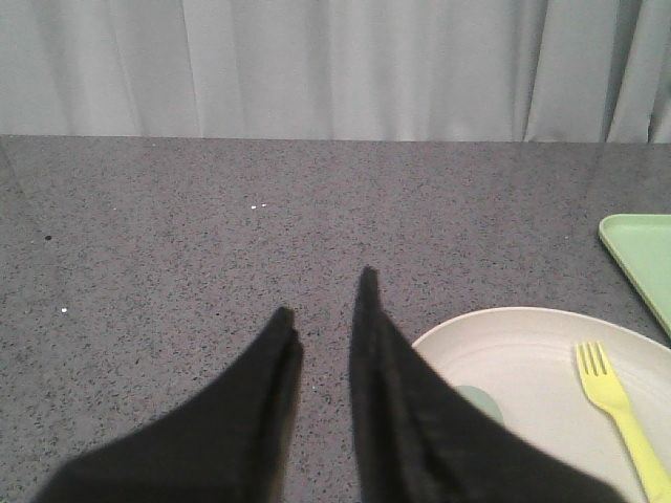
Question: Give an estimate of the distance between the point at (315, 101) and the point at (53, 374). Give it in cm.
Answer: Just about 45.4 cm.

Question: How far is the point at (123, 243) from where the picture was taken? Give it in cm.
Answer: 50.9 cm, roughly.

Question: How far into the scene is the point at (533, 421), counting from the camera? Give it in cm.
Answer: Somewhere near 33.7 cm.

